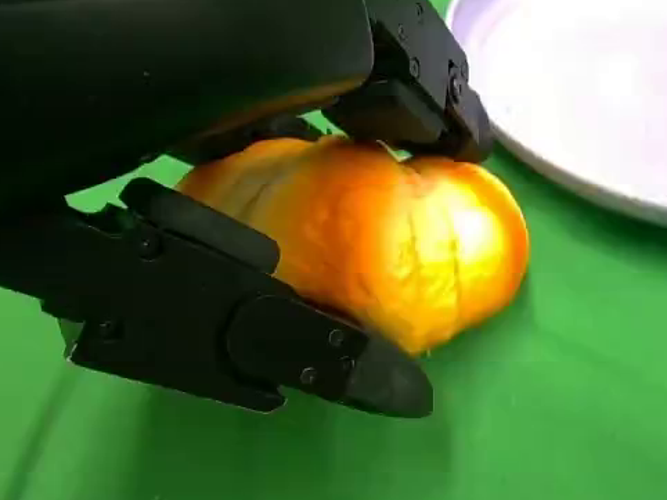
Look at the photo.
### Verify: the small orange bread roll @ x=377, y=236 has smaller depth from the camera than pixel x=361, y=439.
Yes

### what is distance of pixel x=504, y=126 to the camera
Around 18.0 cm

### Determine the distance from pixel x=464, y=349 to the small orange bread roll @ x=377, y=236.
Around 6.0 cm

### Please tell me the depth of pixel x=635, y=358 as seen from the camera.
Around 15.1 cm

